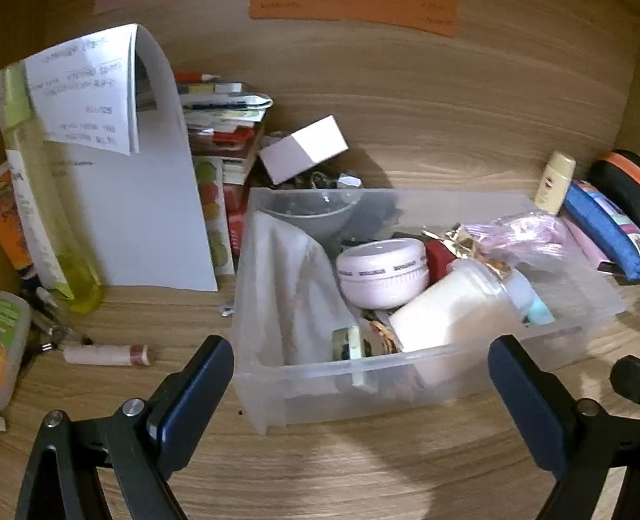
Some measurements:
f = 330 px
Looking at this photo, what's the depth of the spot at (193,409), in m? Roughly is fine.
I'd say 0.08 m.
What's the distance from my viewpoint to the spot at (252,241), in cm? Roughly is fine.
Its depth is about 20 cm.
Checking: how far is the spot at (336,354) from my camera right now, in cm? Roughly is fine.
Depth: 18 cm.
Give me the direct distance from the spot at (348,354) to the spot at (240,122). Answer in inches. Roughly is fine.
It's about 7 in.
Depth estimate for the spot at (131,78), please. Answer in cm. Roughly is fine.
The depth is 12 cm.
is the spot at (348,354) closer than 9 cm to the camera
No.
